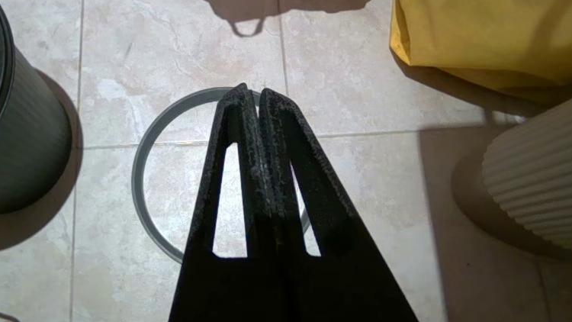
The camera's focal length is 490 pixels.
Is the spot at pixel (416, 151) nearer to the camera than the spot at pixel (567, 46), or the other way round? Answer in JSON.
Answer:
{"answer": "spot at pixel (567, 46)"}
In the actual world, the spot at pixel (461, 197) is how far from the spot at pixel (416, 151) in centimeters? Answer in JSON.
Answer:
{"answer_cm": 8.4}
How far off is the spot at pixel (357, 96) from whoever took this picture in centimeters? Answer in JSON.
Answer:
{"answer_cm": 72.8}
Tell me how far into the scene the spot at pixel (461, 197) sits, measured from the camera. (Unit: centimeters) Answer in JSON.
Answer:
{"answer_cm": 69.1}
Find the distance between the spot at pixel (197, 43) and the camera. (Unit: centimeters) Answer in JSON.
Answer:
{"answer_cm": 72.0}
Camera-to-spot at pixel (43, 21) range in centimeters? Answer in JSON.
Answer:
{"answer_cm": 70.2}
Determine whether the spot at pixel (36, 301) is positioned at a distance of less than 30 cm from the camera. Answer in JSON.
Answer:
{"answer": false}
